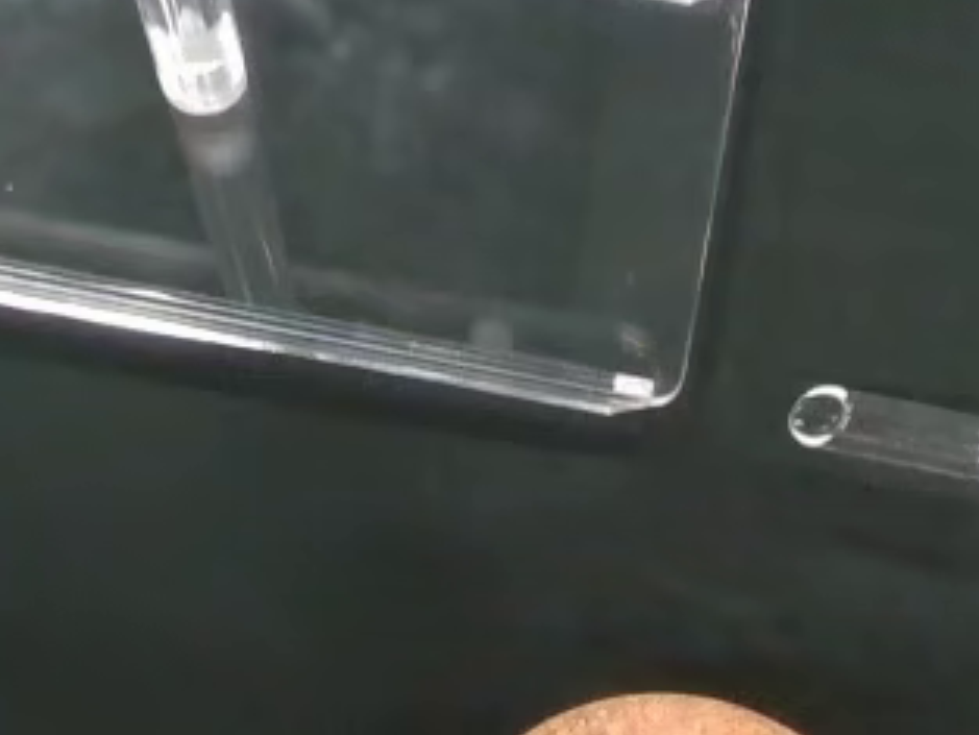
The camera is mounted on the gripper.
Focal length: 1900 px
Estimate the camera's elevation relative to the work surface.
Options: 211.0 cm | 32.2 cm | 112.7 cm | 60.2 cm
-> 32.2 cm
